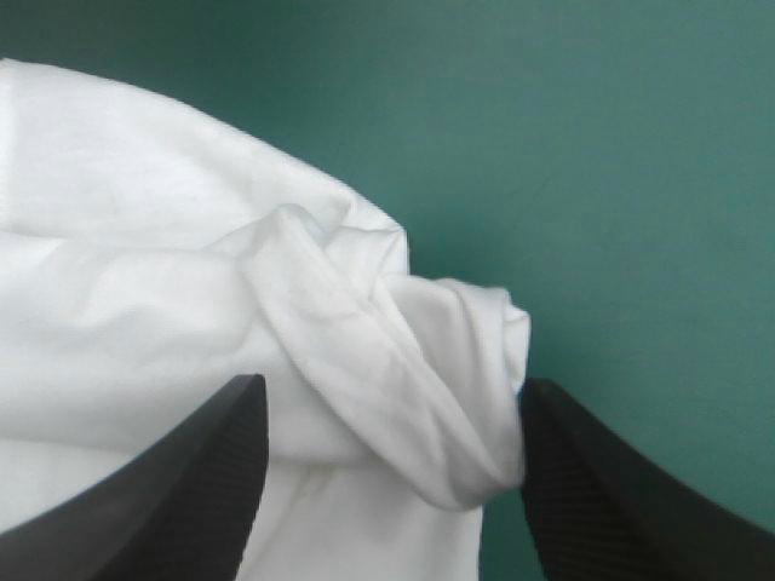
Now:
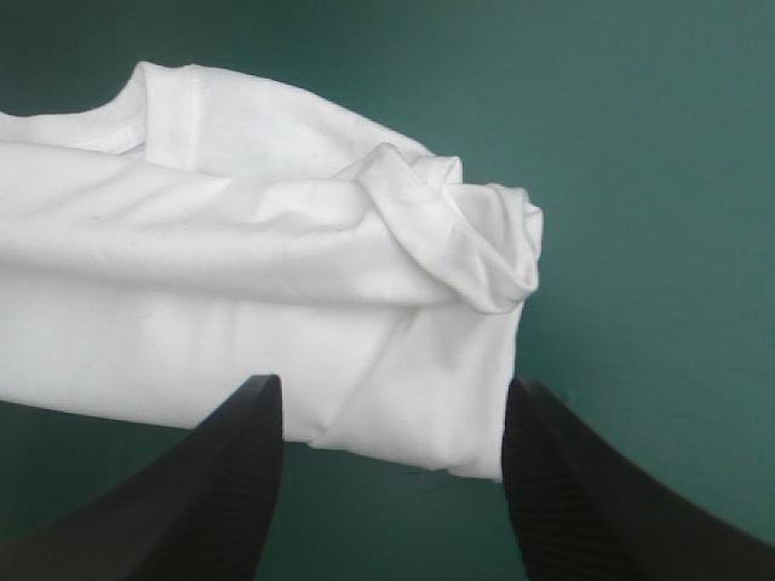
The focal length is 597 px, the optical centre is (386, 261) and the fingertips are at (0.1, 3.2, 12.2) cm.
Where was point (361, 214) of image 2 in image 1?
[245, 329]
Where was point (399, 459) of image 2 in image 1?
out of view
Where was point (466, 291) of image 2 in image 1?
[411, 470]
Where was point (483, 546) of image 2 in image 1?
out of view
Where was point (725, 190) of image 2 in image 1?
out of view
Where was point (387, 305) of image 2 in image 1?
[289, 461]
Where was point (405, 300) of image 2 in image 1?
[315, 457]
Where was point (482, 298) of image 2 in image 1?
[435, 484]
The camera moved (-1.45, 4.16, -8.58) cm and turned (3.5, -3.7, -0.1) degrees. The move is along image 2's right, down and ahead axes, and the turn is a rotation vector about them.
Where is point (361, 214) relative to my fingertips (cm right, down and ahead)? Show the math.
Same point in image 1: (245, 329)
Lens distortion: small
Without the rotation = (245, 329) rotated by (-3.5, 3.7, 0.1) degrees = (284, 365)
Parallax in y = 365 - 214 = 151 px
Pixels from centre = 365 - 261 = 104 px
Depth = (focal length · move down - pixels from centre · move ahead) / parallax = (597 · 4.16 - 104 · (-8.58)) / 151 = (2483.52 - (-892.32)) / 151 = 3375.84 / 151 = 22.4 cm
Right of the camera = (x - centre x) · depth / focal length = (361 - 386) · 22.4 / 597 = -0.9 cm
Down from the camera = (y - centre y) · depth / focal length = (214 - 261) · 22.4 / 597 = -1.8 cm
From the fingertips = (right, down, depth) - fingertips = (-0.9, -1.8, 22.4) - (0.1, 3.2, 12.2) = (-1.0, -5.0, 10.2) cm
Between the fingers? no
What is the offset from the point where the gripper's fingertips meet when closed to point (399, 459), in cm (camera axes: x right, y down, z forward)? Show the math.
Same point in image 1: out of view, so can't triangulate
Depth ≈ 22.9 cm
Right of the camera = (x - centre x) · depth / focal length = (399 - 386) · 22.9 / 597 = 0.5 cm
Down from the camera = (y - centre y) · depth / focal length = (459 - 261) · 22.9 / 597 = 7.6 cm
From the fingertips = (right, down, depth) - fingertips = (0.5, 7.6, 22.9) - (0.1, 3.2, 12.2) = (0.4, 4.4, 10.7) cm
Between the fingers? no
